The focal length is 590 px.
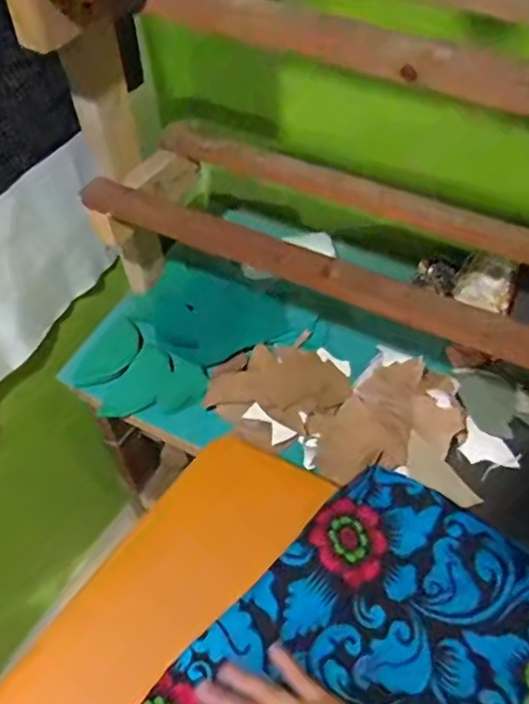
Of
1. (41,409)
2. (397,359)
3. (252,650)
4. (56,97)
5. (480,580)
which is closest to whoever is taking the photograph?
(252,650)

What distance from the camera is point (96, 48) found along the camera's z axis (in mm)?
670

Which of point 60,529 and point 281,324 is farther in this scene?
point 60,529

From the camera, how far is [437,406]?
0.761 metres

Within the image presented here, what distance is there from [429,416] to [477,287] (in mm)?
217

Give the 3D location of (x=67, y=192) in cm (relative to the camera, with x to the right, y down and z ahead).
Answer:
(-28.1, -22.7, 84.3)

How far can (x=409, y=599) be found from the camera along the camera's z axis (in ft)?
1.797

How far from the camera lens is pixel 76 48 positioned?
0.662m

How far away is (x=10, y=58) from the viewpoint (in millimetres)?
648

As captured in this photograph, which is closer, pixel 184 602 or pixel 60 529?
pixel 184 602

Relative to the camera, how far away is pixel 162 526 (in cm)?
77.6

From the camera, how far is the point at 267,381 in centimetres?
82.2

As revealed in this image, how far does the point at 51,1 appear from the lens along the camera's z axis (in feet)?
1.742

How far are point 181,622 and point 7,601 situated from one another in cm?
56.7

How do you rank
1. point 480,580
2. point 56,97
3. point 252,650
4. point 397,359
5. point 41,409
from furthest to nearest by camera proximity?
point 41,409, point 397,359, point 56,97, point 480,580, point 252,650

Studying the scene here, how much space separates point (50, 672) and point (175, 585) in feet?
0.565

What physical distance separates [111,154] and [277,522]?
1.728ft

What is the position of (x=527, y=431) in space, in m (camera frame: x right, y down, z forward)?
(0.343, 0.104, 0.764)

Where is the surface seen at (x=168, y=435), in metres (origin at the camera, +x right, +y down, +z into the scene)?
(-0.132, 0.115, 0.813)

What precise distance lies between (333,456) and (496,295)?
32.5 centimetres

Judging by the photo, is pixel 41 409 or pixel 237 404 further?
pixel 41 409

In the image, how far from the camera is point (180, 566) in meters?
0.771

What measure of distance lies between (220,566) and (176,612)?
0.259 feet
